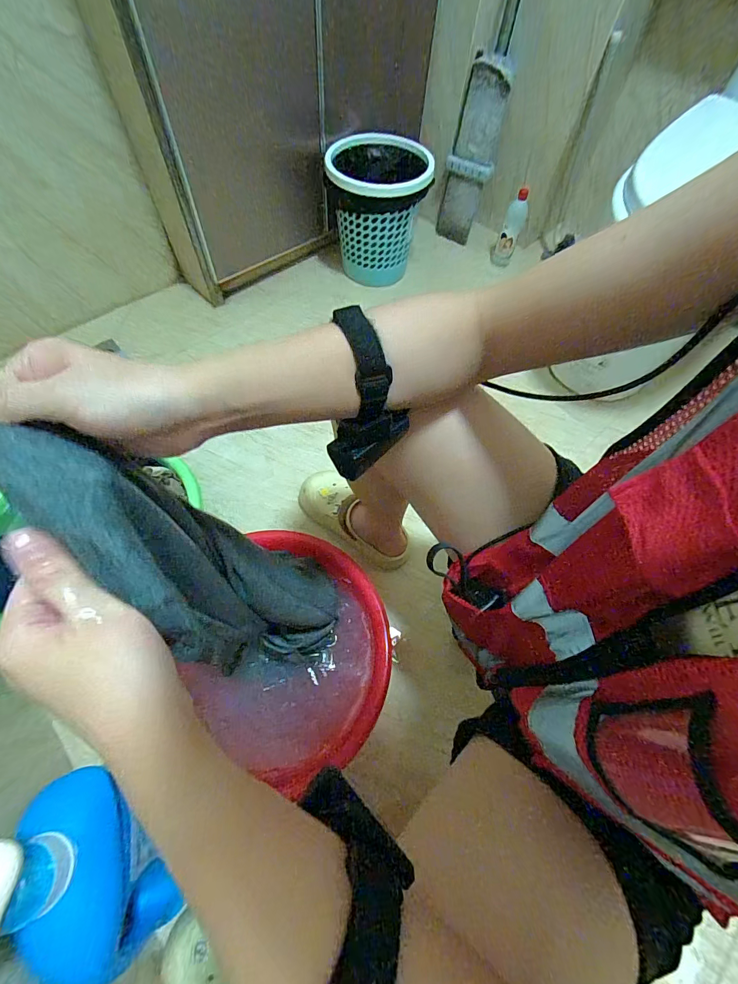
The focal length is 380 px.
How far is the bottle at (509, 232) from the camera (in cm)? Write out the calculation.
Opposite edges: (527, 187), (495, 266)
True size ~ 25.6 cm
Size in the image = sqrt((527 - 495)**2 + (266 - 187)**2) = 85 px
Distance from the camera = focal length * true size / size in the image = 380 * 25.6 / 85 = 114.4 cm
